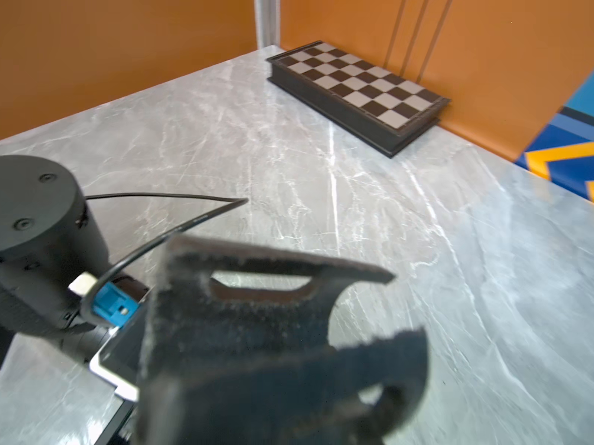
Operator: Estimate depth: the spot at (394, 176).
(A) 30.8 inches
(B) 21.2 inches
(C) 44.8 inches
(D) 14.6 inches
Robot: (D) 14.6 inches
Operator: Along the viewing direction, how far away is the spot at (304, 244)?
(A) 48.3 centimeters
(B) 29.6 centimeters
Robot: (B) 29.6 centimeters
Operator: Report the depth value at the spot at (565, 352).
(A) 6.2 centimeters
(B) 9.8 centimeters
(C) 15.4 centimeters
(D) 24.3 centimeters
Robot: (D) 24.3 centimeters
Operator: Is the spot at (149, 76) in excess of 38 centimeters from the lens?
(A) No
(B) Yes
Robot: (B) Yes
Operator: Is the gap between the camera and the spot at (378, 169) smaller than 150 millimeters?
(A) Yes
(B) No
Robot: (B) No
